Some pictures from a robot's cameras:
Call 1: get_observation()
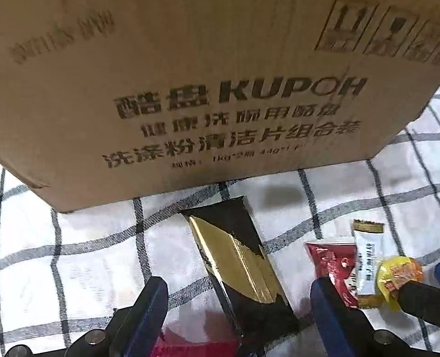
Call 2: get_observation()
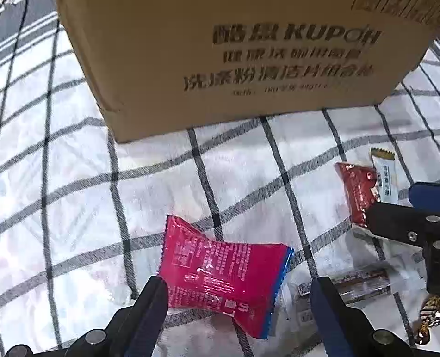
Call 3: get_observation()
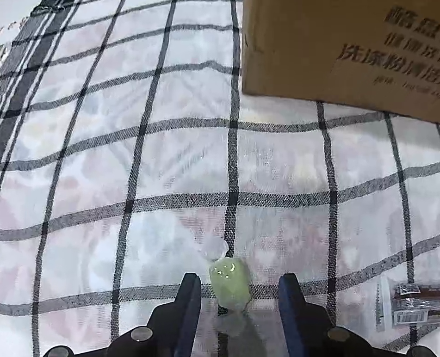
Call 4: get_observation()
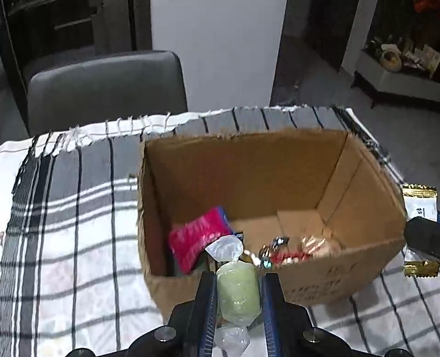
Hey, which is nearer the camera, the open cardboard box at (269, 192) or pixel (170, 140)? pixel (170, 140)
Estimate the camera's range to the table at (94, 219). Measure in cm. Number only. 39.0
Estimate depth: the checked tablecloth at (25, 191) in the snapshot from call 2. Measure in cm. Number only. 18.6
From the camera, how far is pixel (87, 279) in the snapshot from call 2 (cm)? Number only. 16.5
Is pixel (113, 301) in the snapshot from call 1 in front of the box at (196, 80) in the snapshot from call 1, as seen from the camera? no
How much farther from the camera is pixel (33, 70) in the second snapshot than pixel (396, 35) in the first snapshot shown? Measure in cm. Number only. 15.4
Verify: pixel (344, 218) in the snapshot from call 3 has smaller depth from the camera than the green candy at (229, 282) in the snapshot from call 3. no
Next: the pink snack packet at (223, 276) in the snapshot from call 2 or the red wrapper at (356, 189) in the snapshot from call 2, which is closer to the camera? pink snack packet
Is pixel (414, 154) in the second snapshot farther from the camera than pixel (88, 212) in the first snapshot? yes
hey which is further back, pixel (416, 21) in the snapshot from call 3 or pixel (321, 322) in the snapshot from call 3 pixel (416, 21) in the snapshot from call 3
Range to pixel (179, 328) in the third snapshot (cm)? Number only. 7.4
